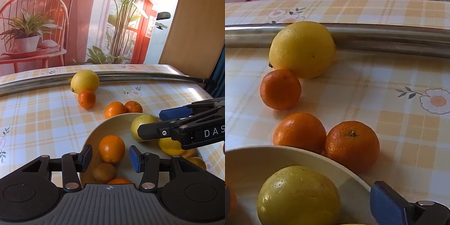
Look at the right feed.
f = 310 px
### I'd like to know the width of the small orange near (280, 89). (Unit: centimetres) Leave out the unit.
3.6

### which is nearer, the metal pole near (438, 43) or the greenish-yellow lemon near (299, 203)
greenish-yellow lemon

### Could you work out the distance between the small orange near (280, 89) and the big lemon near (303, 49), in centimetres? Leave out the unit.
4.0

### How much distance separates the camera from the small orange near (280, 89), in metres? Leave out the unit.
0.257

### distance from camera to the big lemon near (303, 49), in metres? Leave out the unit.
0.260

